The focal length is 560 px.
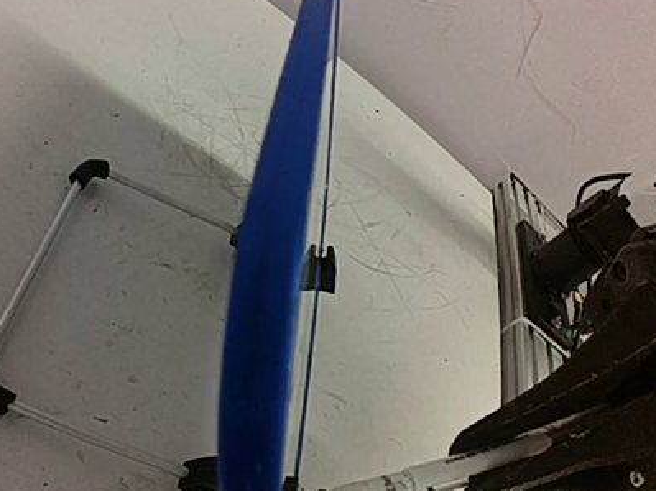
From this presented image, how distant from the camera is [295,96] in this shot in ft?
0.205

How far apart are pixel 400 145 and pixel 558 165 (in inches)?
10.19

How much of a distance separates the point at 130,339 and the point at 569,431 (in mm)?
197

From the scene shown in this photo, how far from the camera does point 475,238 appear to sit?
60.0cm

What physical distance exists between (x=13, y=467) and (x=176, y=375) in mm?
94

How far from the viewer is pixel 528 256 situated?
61.2 cm

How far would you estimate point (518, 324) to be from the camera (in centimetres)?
51.8

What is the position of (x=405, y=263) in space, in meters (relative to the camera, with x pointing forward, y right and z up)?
(0.467, 0.065, -0.015)

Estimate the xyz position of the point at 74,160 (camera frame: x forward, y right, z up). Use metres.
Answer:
(0.299, -0.146, 0.050)

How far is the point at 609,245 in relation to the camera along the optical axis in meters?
0.524

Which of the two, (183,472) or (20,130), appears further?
(20,130)

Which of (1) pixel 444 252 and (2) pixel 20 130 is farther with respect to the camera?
(1) pixel 444 252

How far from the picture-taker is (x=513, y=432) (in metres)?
0.150

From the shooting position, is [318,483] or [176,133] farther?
[176,133]

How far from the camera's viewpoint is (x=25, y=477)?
181mm

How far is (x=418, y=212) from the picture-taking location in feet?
1.791

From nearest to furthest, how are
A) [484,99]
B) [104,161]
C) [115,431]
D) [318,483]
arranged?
[115,431]
[318,483]
[104,161]
[484,99]

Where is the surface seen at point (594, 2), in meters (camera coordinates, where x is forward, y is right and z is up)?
(0.608, 0.343, 0.299)

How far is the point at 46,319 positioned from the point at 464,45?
2.014 ft

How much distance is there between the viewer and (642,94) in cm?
65.1

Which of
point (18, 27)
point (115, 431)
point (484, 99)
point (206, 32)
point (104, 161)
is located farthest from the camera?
point (484, 99)

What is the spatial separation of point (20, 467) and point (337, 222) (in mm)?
303
